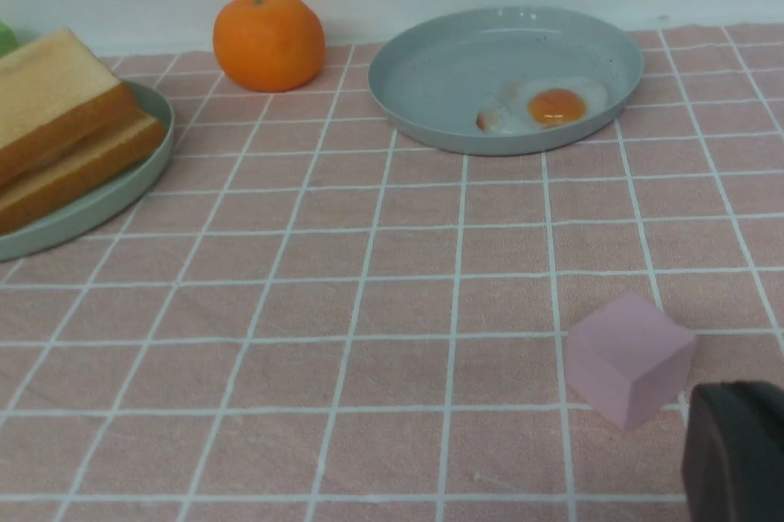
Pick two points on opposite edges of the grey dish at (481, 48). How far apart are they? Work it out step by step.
Physical span ≈ 18.2 cm
Edges: (368, 80), (639, 80)
Span in the image = 639 - 368 = 271 px
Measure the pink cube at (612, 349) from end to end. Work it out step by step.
Physical span ≈ 5.1 cm
Edges: (575, 324), (678, 394)
Span in the image = √((678 - 575)² + (394 - 324)²) = 125 px
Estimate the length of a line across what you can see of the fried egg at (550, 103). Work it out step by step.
Physical span ≈ 8.4 cm
Edges: (479, 112), (608, 96)
Span in the image = √((608 - 479)² + (112 - 96)²) = 130 px
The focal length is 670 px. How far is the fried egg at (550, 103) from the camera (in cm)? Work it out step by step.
Depth = focal length × physical span / span in the image = 670 × 8.4 / 130 = 43.3 cm
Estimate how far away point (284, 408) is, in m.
0.283
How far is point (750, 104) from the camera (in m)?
0.432
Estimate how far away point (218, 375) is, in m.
0.299
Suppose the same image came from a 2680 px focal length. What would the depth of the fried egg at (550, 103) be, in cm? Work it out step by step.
Depth = focal length × physical span / span in the image = 2680 × 8.4 / 130 = 173.2 cm
